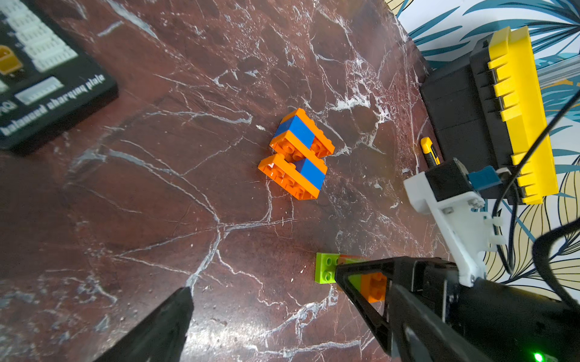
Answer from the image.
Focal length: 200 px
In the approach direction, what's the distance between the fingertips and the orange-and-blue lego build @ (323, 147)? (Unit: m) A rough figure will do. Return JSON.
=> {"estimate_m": 0.17}
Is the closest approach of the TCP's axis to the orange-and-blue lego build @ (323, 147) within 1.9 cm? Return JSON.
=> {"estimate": false}
